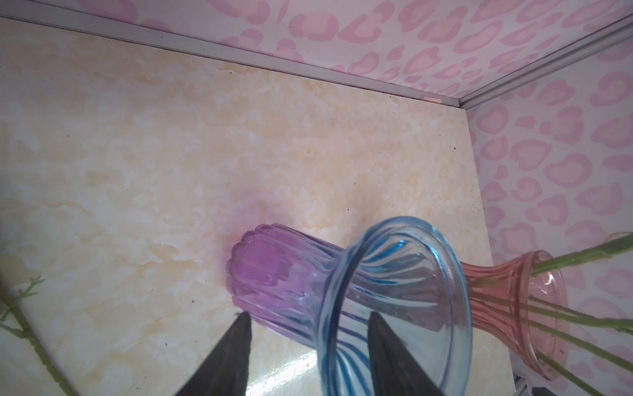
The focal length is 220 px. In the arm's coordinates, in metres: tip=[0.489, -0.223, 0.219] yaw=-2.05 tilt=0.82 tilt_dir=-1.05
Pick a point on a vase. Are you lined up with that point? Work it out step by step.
Vase: at (328, 306)
Going straight down, the gripper lands at: (309, 322)
Error right in the image ~ -0.001 m
Error up in the image ~ 0.010 m
Image right, in the arm's axes = (cos(yaw), sin(yaw)) = (cos(-2.05), sin(-2.05)) = (-0.461, -0.887)
Image up, in the arm's axes = (-sin(yaw), cos(yaw)) = (0.887, -0.461)
Move = error right * image right + error up * image up = -0.001 * (-0.461, -0.887) + 0.010 * (0.887, -0.461) = (0.009, -0.004) m
New position = tip + move = (0.489, -0.223) + (0.009, -0.004) = (0.498, -0.227) m
Length of the move = sqrt(0.009**2 + (-0.004)**2) = 0.010 m
Lined up (within 0.02 m)? 0.010 < 0.02, so yes
